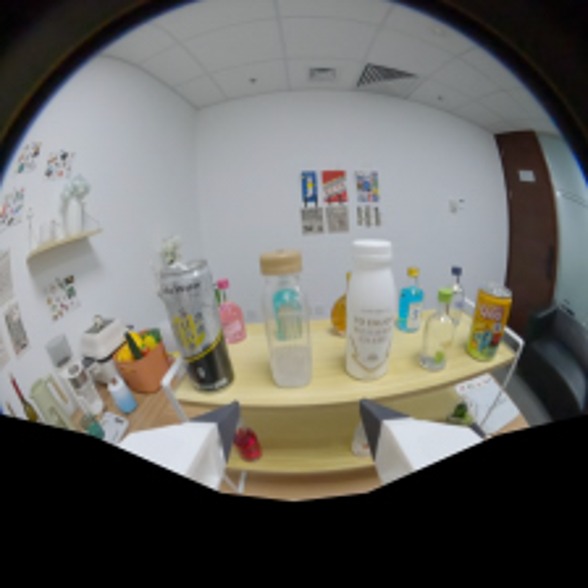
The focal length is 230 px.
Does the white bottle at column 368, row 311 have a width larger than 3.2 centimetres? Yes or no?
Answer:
yes
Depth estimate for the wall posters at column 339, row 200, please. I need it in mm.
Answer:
~1850 millimetres
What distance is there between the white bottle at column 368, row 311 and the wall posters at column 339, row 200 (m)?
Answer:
~1.871 metres
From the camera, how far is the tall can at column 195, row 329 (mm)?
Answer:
~207 millimetres
